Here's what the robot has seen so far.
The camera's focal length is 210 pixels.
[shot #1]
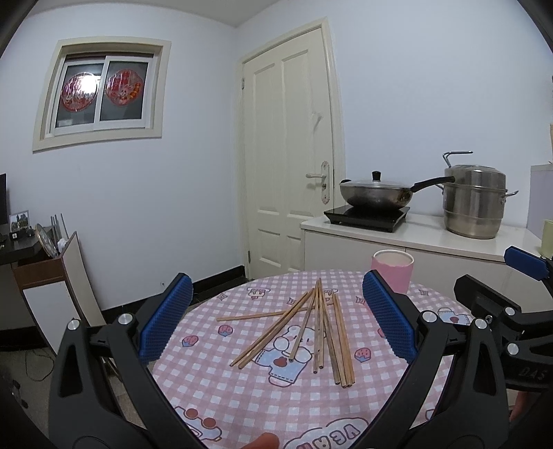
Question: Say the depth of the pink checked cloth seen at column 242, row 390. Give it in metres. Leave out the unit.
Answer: 0.20

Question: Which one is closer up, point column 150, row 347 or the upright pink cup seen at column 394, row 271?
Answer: point column 150, row 347

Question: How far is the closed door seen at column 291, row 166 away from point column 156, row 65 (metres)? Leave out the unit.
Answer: 1.37

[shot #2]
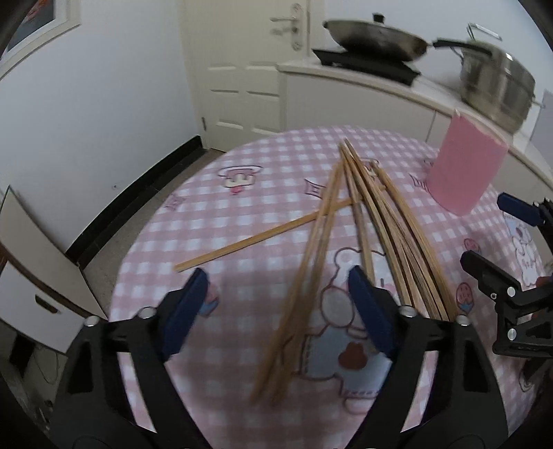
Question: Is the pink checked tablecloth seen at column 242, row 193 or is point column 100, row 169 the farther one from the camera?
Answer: point column 100, row 169

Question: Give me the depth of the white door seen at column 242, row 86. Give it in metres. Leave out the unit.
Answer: 1.09

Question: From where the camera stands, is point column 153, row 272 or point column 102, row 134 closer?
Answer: point column 153, row 272

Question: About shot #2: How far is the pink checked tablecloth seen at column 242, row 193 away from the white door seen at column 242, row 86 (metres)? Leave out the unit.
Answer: 1.14

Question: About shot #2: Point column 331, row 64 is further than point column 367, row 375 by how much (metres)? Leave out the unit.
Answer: 0.34

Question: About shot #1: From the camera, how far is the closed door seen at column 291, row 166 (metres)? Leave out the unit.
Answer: 1.42

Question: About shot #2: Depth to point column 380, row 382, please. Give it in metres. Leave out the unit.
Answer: 0.10

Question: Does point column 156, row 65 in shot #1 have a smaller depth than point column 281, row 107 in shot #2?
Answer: no

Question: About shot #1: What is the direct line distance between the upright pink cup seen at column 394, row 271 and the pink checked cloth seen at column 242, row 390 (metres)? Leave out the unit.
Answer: 0.29

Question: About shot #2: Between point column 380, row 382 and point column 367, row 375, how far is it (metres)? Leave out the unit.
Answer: 0.01

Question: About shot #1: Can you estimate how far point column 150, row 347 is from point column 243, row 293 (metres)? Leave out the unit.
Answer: 0.41

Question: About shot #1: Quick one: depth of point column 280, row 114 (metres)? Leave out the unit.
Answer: 1.40

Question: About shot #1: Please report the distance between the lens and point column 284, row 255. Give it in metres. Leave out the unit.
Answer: 1.60

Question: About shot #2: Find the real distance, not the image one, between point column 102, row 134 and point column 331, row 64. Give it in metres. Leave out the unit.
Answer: 1.26

